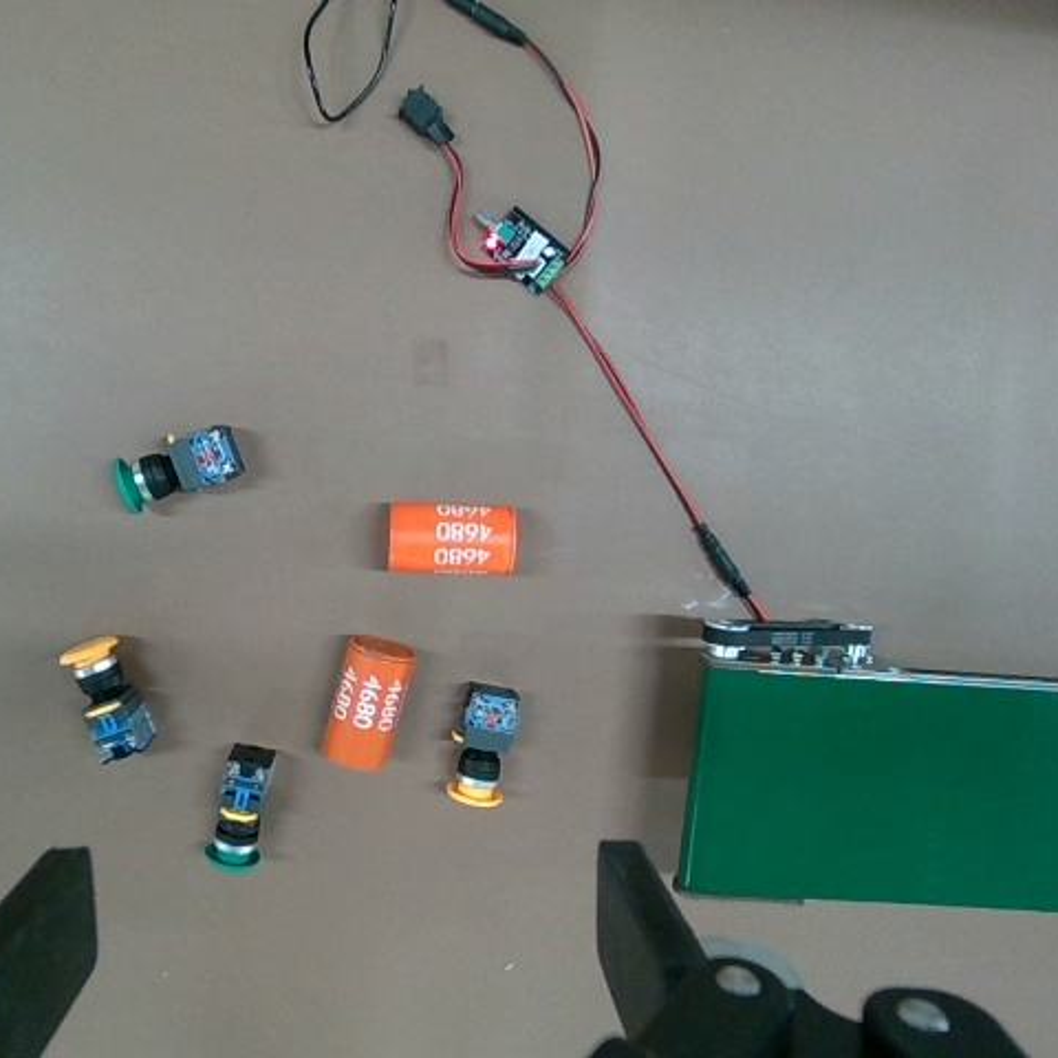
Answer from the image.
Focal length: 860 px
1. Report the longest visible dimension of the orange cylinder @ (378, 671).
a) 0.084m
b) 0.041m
a
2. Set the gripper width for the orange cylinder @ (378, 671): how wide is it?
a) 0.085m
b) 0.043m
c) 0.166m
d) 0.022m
b
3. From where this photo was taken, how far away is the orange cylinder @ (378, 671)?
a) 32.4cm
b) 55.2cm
b
